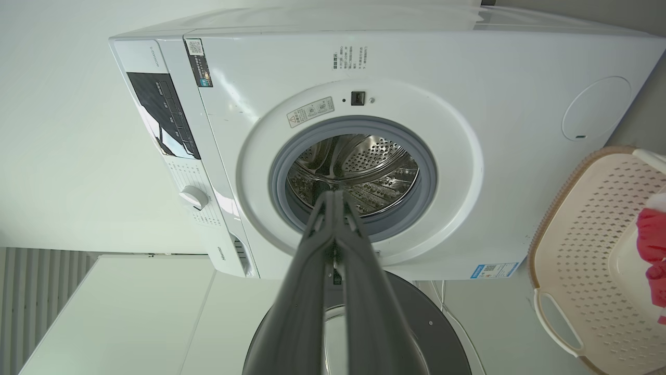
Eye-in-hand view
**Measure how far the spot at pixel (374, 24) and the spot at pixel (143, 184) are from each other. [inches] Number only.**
45

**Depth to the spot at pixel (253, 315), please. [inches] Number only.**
44

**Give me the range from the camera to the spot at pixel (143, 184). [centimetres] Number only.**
109

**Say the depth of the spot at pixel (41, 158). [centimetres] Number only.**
100

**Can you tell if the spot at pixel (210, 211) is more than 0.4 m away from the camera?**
yep

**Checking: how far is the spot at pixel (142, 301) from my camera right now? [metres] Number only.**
1.19

